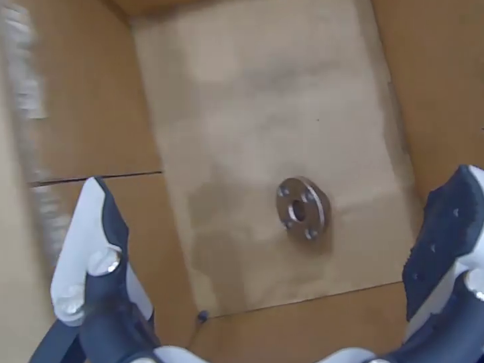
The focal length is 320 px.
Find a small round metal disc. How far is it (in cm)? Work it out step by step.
Location: (304, 217)
Endpoints: (303, 177), (303, 240)
Apparent span = 240 - 177 = 63 px
Actual span ≈ 5.3 cm
Depth = focal length × actual span / apparent span = 320 × 5.3 / 63 = 26.9 cm
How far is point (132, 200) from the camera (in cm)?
22.4
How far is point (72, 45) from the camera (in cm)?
19.0
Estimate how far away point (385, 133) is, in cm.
28.3
